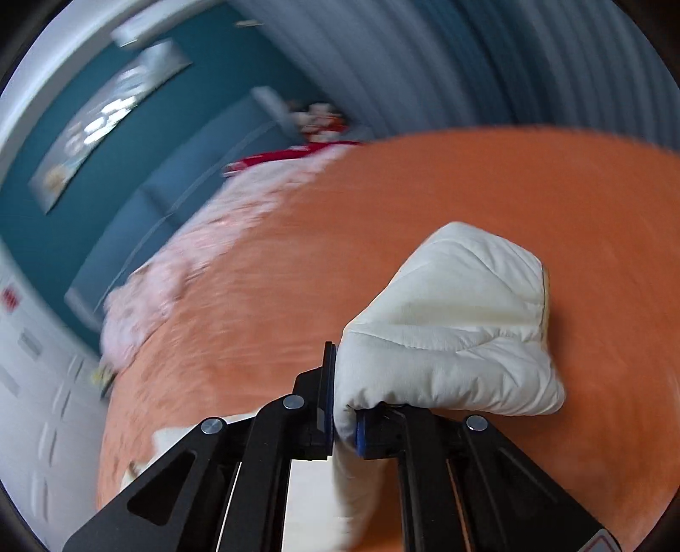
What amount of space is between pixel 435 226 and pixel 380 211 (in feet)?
0.510

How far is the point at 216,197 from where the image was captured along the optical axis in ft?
3.831

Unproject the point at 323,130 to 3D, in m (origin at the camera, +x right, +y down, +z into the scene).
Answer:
(-0.126, -1.093, 1.625)

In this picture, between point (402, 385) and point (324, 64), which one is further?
point (324, 64)

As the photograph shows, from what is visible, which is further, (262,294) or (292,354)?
(262,294)

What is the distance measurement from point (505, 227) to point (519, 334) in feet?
0.826

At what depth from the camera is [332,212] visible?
0.638 metres

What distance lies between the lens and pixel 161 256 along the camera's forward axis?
1101 millimetres

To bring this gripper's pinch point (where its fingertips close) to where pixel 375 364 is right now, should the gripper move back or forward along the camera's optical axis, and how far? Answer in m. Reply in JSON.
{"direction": "back", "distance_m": 0.045}

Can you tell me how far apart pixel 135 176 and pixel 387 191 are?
163.8 cm

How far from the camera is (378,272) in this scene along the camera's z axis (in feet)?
1.240

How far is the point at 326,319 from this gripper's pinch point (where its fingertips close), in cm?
24.3

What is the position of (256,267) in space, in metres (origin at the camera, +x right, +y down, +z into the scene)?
(-0.229, -0.049, 0.689)

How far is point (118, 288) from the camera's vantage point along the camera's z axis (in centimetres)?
119.0

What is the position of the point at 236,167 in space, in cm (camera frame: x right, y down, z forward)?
(-58.6, -65.8, 129.1)

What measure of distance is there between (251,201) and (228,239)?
201mm

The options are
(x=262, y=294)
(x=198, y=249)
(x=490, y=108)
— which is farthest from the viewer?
(x=198, y=249)

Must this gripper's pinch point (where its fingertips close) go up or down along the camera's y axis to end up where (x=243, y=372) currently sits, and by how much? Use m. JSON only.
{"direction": "down", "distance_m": 0.108}

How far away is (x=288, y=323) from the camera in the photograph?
0.419m

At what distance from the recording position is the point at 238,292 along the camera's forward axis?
0.641 meters

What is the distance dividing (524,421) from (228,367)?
17.79 inches

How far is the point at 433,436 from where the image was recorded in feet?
0.194

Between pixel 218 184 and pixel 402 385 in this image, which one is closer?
pixel 402 385

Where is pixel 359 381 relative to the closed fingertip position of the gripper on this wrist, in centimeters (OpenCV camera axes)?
(0.5, -0.6, -5.0)

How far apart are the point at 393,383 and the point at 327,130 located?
1930mm

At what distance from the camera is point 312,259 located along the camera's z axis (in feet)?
1.717

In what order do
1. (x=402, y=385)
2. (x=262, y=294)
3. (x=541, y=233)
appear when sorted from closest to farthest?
1. (x=402, y=385)
2. (x=541, y=233)
3. (x=262, y=294)
